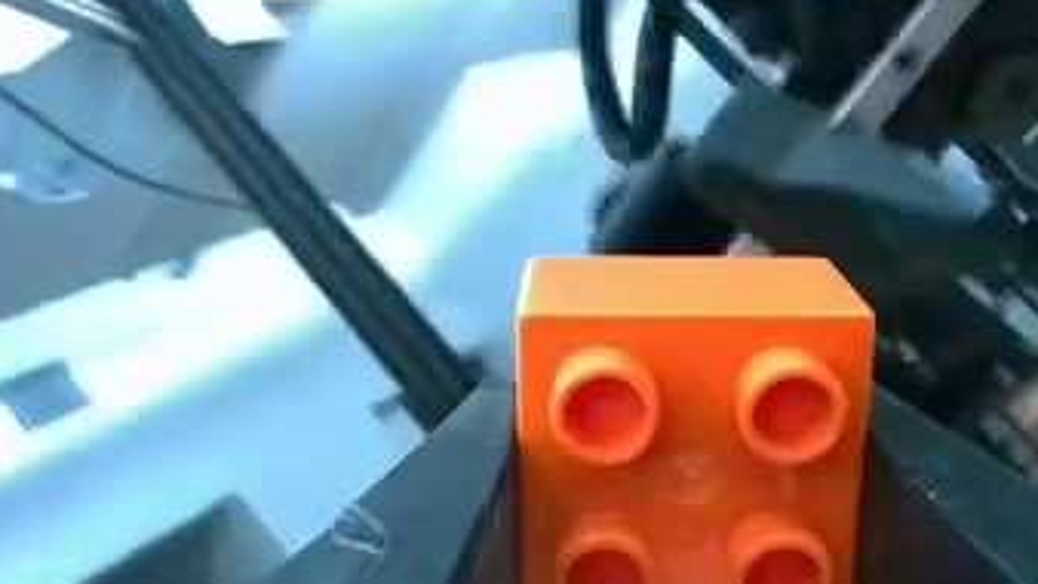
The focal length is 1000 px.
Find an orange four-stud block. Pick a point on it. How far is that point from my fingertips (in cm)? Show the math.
Where the fingertips would meet: at (695, 434), depth ≈ 10.9 cm
Orange four-stud block: at (692, 447), depth ≈ 9.2 cm
Ahead = object depth - fingertip depth = 9.2 - 10.9 = -1.7 cm
Right of the fingertips ≈ -0.2 cm
Down from the fingertips ≈ -0.2 cm
Total distance = √(ahead² + right² + down²) = √((-1.7)² + (-0.2)² + (-0.2)²) = 1.7 cm
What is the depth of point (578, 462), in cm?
9.2
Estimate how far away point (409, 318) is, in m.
0.642
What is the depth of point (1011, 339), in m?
1.770
